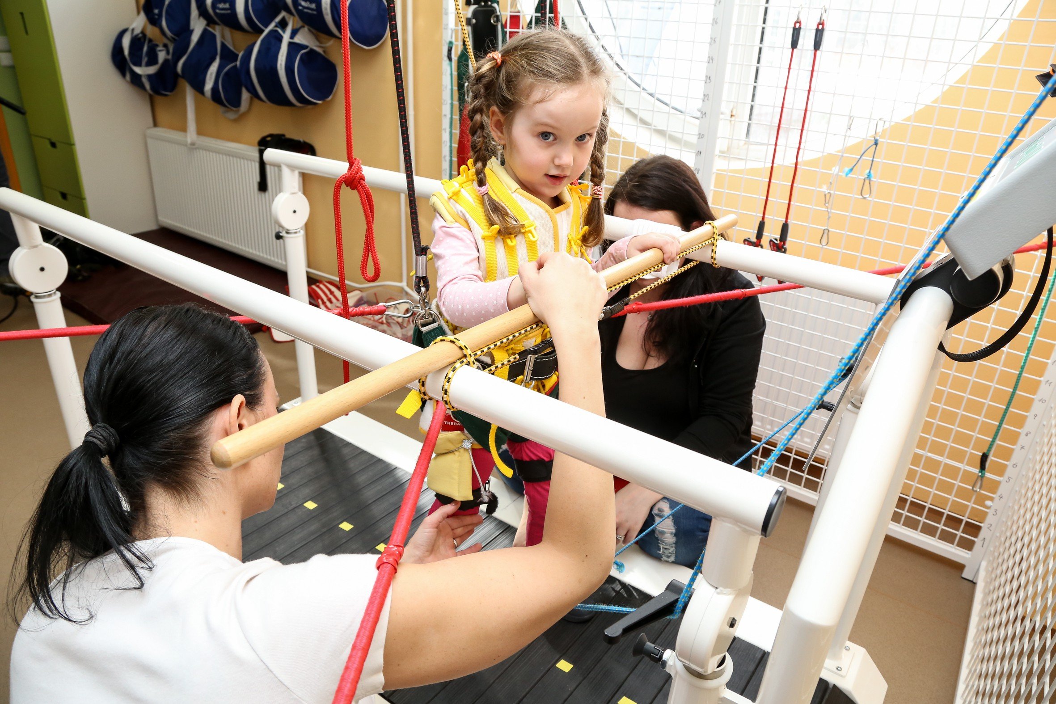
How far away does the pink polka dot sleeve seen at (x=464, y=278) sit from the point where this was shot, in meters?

1.571 meters.

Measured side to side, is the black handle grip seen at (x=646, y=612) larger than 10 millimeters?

Yes.

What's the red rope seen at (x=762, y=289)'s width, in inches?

0.4 inches.

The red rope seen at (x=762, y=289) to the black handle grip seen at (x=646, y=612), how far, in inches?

25.0 inches.

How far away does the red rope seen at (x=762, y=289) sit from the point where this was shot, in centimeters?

171.6 centimeters.

